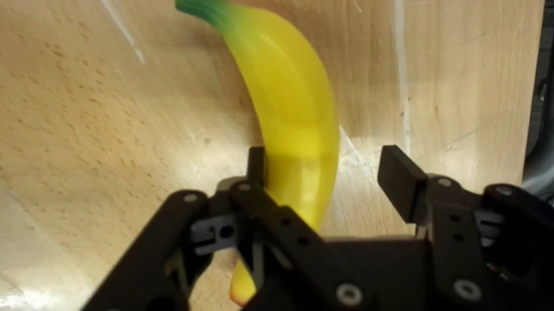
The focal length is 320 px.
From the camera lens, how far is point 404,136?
0.589 ft

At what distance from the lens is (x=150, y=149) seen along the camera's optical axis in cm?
16.6

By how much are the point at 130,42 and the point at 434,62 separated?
0.146 m

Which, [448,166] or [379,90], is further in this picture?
[448,166]

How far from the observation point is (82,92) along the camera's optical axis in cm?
14.8

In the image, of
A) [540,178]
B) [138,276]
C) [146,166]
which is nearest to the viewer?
[138,276]

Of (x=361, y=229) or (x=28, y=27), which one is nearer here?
(x=28, y=27)

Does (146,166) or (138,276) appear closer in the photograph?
(138,276)

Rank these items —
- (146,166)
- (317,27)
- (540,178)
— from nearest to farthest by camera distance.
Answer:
(317,27)
(146,166)
(540,178)

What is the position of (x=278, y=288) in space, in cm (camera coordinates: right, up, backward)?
(0.0, -3.4, -8.0)

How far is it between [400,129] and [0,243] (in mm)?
241

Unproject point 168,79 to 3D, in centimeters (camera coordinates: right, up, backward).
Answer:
(-5.3, 3.4, -14.9)

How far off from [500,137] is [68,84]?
234 mm

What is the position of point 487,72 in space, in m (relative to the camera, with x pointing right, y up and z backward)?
(0.109, 0.042, -0.166)

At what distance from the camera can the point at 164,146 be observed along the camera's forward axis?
166 millimetres

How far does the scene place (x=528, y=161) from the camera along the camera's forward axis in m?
0.236

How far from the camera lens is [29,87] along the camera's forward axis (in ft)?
0.476

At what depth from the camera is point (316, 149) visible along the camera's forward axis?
0.459 ft

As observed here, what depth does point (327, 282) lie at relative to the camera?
71 millimetres

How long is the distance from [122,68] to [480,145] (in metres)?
0.200

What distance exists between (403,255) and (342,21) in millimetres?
105

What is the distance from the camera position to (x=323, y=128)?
0.139 m

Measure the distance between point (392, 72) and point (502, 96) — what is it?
0.222 ft
